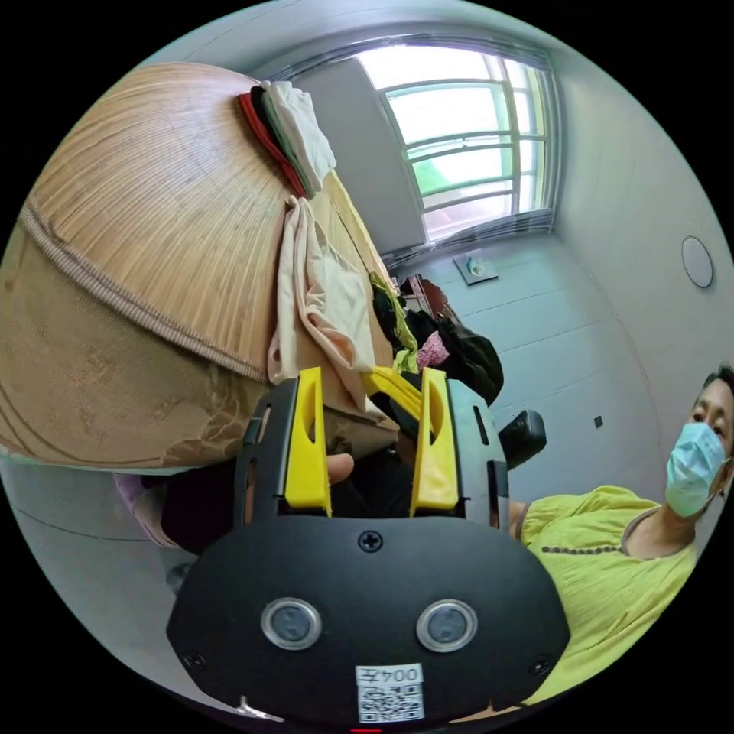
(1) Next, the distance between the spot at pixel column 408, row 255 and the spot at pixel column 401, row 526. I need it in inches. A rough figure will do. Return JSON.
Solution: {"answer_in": 120}
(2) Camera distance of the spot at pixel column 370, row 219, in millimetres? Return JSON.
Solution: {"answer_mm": 2100}
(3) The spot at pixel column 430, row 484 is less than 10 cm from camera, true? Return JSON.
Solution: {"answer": true}
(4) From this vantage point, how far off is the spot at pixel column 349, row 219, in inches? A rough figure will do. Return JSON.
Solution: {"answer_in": 36}
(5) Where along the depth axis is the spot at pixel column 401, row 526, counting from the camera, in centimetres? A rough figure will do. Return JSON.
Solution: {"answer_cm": 5}
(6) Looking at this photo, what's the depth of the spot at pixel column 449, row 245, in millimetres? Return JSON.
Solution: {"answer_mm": 2468}
